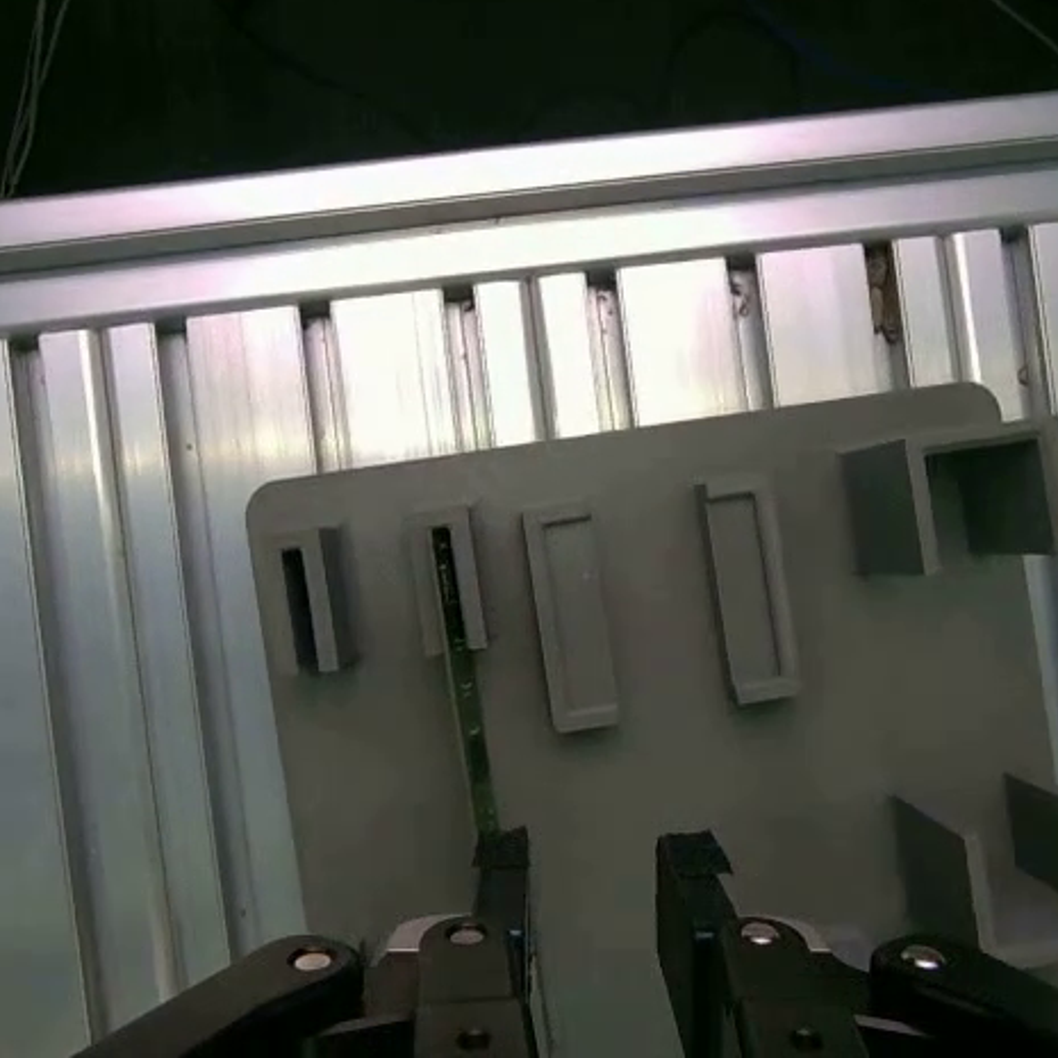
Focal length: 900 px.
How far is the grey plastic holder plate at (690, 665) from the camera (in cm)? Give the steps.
Physical size ≈ 20.6 cm
Edge pixels: (289, 795), (1039, 686)
Size in the image = √((1039 - 289)² + (795 - 686)²) = 758 px
Depth = focal length · physical size / size in the image = 900 · 20.6 / 758 = 24.5 cm
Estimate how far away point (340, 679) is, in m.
0.239
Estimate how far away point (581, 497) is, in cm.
24.0
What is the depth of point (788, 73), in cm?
108.9
